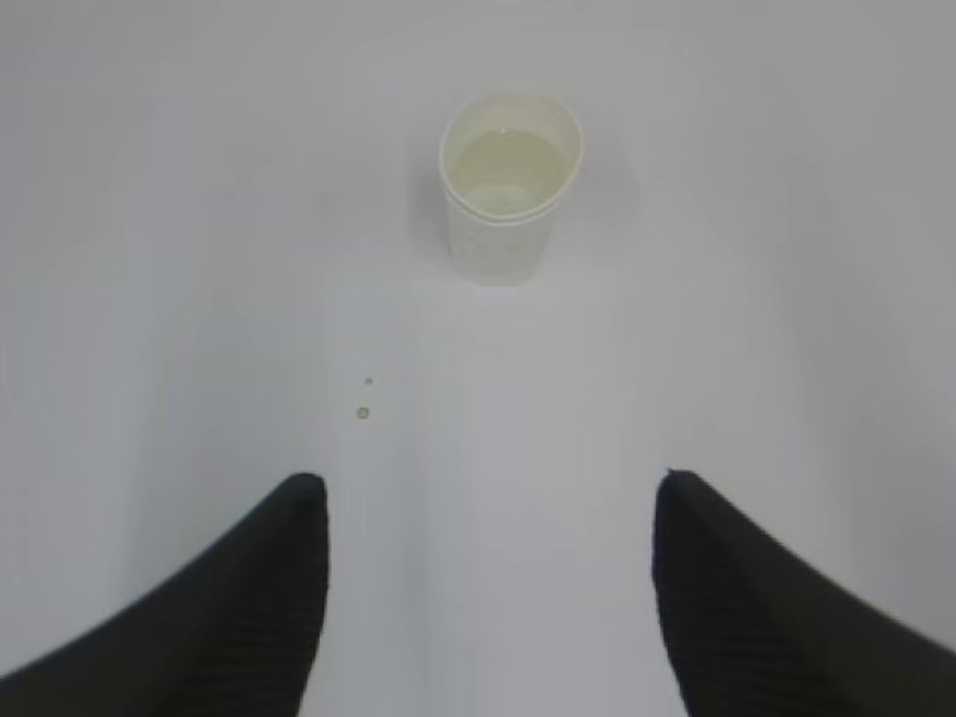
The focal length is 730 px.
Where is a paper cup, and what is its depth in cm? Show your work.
Pixel: (496, 247)
Edges: (510, 96), (510, 284)
Span in the image = 284 - 96 = 188 px
Actual span ~ 9.9 cm
Depth = focal length * actual span / span in the image = 730 * 9.9 / 188 = 38.4 cm
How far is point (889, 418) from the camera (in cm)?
39.2
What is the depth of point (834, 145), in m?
0.470
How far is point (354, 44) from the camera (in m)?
0.488
